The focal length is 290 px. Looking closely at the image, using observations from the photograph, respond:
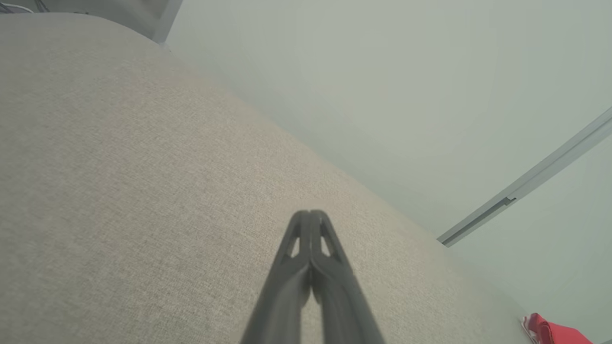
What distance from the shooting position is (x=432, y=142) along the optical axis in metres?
0.78

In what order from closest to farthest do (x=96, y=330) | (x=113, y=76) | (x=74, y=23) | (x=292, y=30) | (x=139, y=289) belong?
(x=96, y=330), (x=139, y=289), (x=113, y=76), (x=74, y=23), (x=292, y=30)

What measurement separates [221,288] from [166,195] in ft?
0.28

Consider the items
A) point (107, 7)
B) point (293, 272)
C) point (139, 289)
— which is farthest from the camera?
point (107, 7)

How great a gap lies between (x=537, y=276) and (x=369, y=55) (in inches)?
35.60

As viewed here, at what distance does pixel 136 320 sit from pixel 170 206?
3.33 inches

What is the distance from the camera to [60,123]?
218 millimetres

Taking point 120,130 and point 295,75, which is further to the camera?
point 295,75

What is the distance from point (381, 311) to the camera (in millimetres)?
272

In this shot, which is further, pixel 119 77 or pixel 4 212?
pixel 119 77

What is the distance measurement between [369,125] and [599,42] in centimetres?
53.9

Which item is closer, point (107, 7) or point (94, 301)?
point (94, 301)

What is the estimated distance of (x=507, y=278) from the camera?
3.029 feet

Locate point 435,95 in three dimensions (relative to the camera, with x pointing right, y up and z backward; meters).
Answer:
(0.324, 0.190, -0.730)

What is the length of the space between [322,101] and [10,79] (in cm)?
62.5

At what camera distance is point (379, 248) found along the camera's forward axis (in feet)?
1.17

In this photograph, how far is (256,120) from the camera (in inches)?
17.05

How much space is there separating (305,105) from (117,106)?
1.832ft

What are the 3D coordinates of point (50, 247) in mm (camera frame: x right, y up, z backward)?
(-139, -41, -154)

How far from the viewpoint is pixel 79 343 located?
0.13 metres

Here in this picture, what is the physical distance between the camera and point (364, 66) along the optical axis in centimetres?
72.2

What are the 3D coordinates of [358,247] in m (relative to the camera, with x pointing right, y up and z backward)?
(0.062, -0.088, -0.331)

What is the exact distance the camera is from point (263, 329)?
0.194 feet
